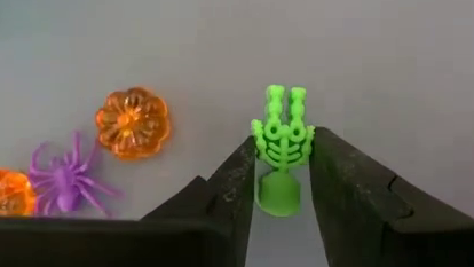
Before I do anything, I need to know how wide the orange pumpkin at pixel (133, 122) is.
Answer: 0.9 inches
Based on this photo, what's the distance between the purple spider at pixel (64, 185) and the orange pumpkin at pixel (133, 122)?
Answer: 1.2 inches
